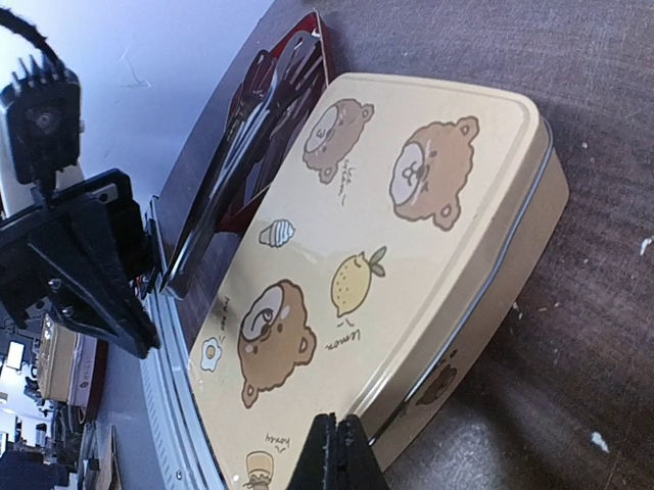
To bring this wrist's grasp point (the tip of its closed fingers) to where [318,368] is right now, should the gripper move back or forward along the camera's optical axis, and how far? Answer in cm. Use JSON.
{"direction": "forward", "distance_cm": 1.9}

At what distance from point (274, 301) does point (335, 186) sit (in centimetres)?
5.3

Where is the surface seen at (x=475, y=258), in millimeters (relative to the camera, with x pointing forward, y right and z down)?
(87, 38, 4)

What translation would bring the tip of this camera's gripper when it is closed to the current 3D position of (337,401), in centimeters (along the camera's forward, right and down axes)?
(0.8, 0.0, -0.5)

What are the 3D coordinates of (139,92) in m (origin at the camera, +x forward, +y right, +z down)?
(0.587, -0.393, -0.307)

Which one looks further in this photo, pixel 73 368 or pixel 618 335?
pixel 73 368

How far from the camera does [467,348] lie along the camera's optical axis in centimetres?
11.0

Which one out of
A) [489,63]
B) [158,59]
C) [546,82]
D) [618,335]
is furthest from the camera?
[158,59]

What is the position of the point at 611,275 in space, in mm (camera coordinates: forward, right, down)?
(93, 97, 11)

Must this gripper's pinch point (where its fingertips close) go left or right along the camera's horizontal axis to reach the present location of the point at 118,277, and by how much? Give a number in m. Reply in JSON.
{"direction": "left", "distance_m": 0.096}

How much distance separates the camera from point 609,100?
106 mm

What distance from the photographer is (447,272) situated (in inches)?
3.48

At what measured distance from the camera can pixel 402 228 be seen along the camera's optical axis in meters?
0.105

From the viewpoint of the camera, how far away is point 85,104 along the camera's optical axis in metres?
0.538

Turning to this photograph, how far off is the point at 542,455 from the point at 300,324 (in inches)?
3.98

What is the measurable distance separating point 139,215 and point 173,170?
0.497 metres

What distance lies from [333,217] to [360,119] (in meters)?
0.042

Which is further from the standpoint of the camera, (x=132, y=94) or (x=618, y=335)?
(x=132, y=94)

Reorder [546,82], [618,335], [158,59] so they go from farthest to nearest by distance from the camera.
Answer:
[158,59]
[546,82]
[618,335]

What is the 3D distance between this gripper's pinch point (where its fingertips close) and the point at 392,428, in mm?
25

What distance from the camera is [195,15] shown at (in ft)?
1.880

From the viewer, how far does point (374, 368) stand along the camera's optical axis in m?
0.095

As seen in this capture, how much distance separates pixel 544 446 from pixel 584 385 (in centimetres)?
2.5

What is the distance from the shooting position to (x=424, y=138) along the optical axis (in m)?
0.109

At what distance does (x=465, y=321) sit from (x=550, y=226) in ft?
0.172

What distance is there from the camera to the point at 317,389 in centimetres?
10.7

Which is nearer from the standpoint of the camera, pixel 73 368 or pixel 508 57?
pixel 508 57
